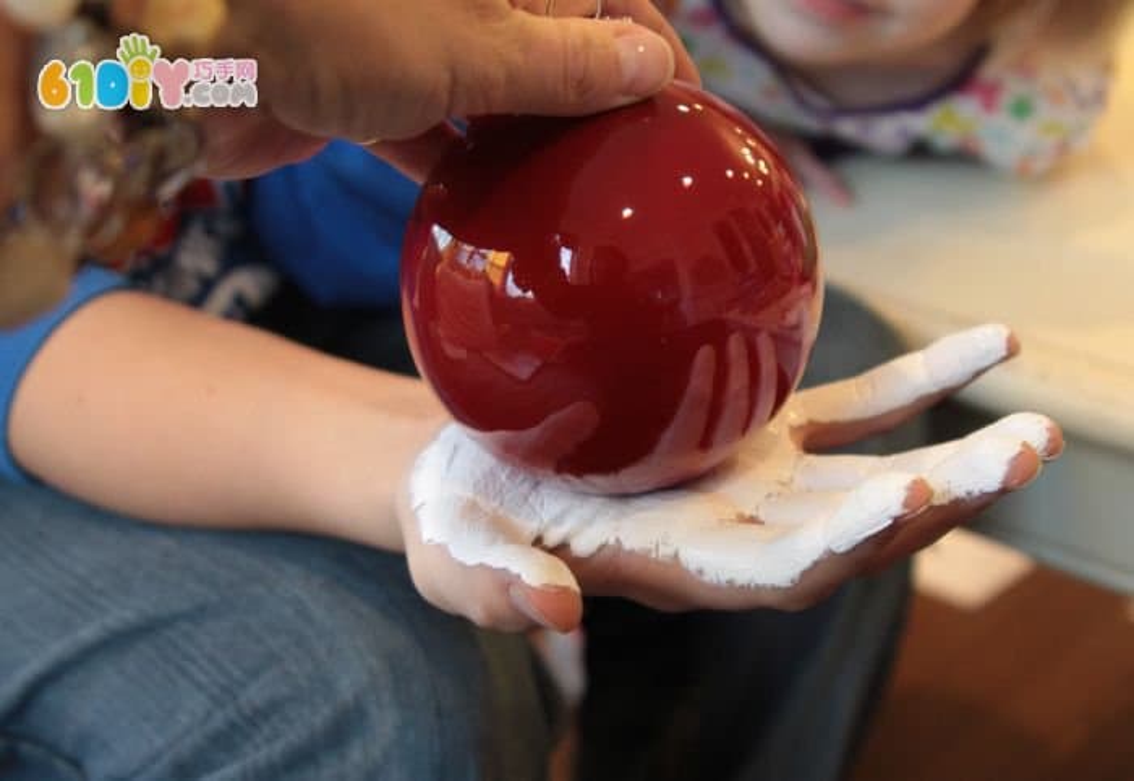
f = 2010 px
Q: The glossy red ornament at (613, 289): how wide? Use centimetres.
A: 9.5 cm
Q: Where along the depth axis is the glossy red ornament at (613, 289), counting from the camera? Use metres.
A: 0.448 m
